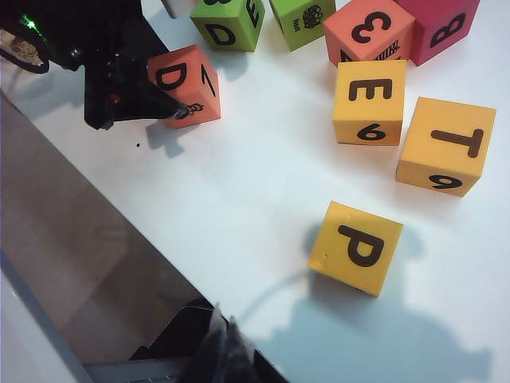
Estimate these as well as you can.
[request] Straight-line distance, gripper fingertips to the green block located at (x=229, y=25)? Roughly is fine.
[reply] 0.31 metres away.
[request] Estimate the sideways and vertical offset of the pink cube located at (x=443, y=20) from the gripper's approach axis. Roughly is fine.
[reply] To center the pink cube located at (x=443, y=20) on the tool axis, the gripper moves 0.15 metres to the right and 0.05 metres up.
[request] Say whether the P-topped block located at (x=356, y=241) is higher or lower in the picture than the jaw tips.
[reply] The P-topped block located at (x=356, y=241) is higher in the picture.
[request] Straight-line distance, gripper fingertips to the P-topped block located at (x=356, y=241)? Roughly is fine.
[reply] 0.17 metres away.
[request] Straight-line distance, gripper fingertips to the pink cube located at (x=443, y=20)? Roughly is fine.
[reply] 0.29 metres away.
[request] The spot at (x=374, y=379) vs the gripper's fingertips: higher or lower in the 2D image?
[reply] The spot at (x=374, y=379) is lower in the 2D image.
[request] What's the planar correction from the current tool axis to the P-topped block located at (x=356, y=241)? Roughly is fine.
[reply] It's 0.07 metres to the right and 0.08 metres down in the gripper's frame.
